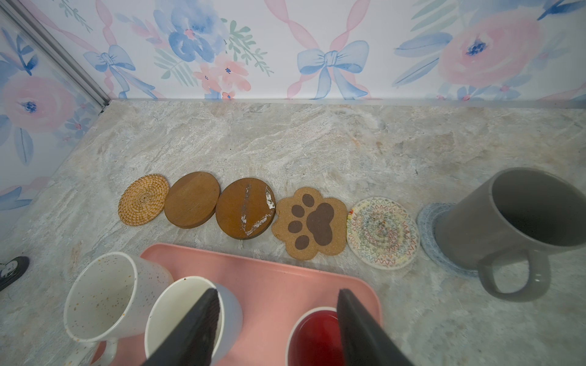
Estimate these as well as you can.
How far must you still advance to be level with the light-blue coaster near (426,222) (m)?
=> 0.200
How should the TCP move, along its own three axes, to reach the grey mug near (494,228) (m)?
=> right 0.217, then down 0.043, then forward 0.106
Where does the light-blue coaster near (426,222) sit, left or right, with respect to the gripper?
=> right
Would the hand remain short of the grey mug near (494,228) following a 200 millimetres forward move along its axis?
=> No
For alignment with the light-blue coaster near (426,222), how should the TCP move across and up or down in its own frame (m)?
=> right 0.227, then down 0.105
